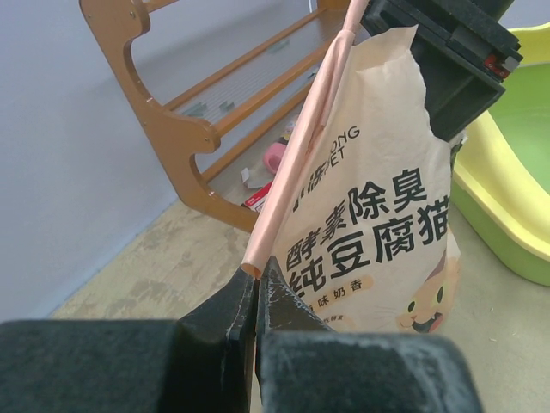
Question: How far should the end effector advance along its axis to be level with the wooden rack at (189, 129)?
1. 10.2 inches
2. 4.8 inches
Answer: 1

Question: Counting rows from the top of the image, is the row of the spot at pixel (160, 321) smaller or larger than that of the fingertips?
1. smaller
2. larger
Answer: 2

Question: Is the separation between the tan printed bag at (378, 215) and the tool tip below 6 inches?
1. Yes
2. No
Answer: 1

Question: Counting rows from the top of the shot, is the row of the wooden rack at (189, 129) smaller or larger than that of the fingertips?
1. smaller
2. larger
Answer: 1

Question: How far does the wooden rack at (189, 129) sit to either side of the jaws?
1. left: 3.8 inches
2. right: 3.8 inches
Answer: 1

